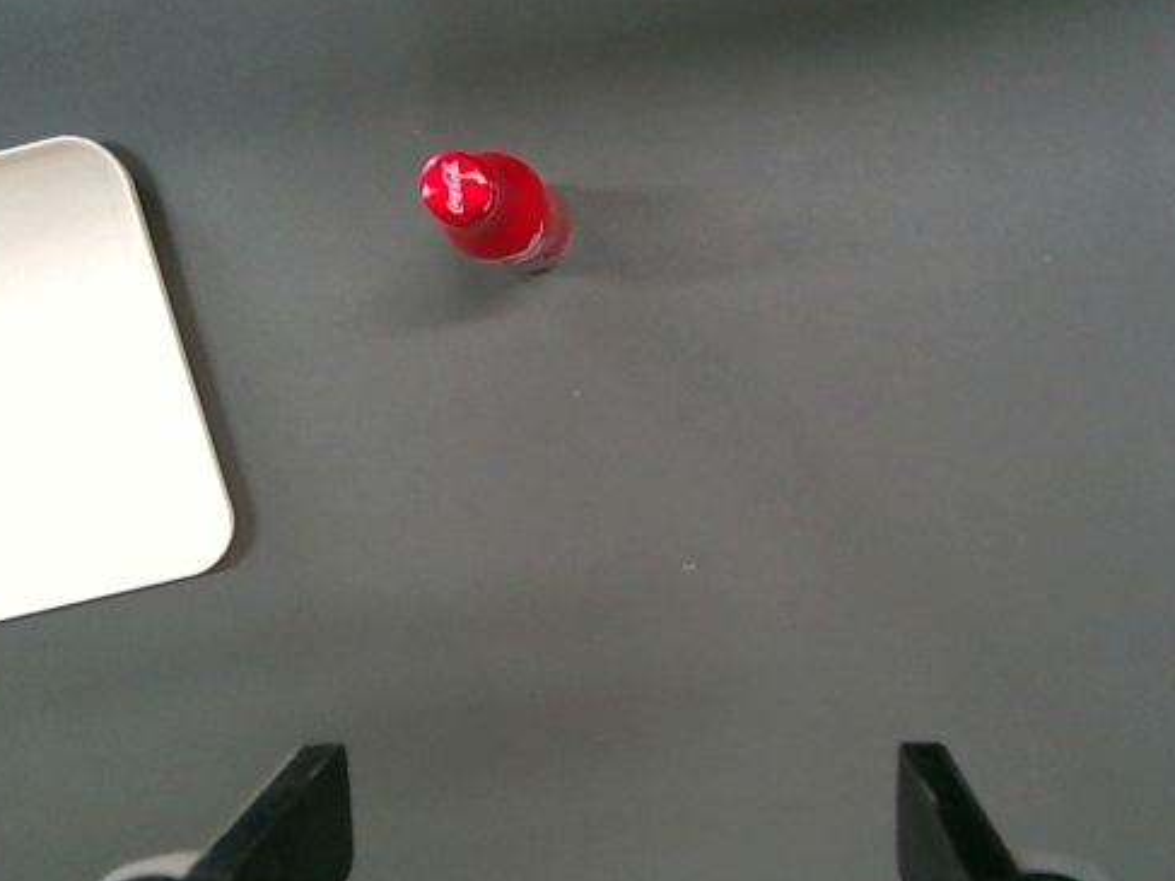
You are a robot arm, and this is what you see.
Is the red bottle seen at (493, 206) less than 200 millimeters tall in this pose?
Yep.

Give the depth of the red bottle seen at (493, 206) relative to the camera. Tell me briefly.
It's roughly 391 millimeters from the lens.

